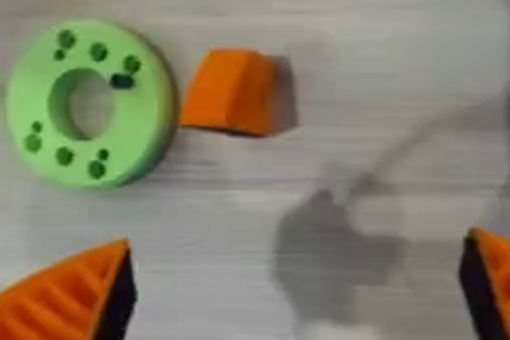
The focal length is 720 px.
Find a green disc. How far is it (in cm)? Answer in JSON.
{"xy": [85, 48], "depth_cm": 37.1}
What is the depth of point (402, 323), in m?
0.37
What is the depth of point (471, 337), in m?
0.36
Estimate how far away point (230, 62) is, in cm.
31.6
